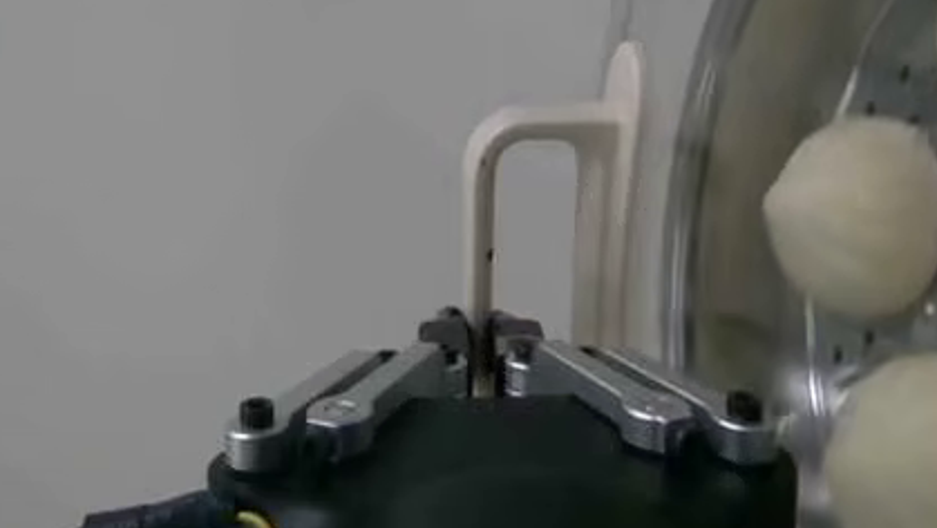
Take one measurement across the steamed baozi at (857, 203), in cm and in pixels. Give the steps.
True size ≈ 8.1 cm
Edges: (857, 117), (857, 318)
Size in the image = 318 - 117 = 201 px
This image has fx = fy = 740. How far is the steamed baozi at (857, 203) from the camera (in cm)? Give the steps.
Depth = focal length × true size / size in the image = 740 × 8.1 / 201 = 29.8 cm
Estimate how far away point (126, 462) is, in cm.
62.7
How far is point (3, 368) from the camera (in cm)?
61.2
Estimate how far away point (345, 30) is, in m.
0.556
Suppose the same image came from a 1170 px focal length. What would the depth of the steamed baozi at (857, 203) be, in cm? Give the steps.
Depth = focal length × true size / size in the image = 1170 × 8.1 / 201 = 47.1 cm
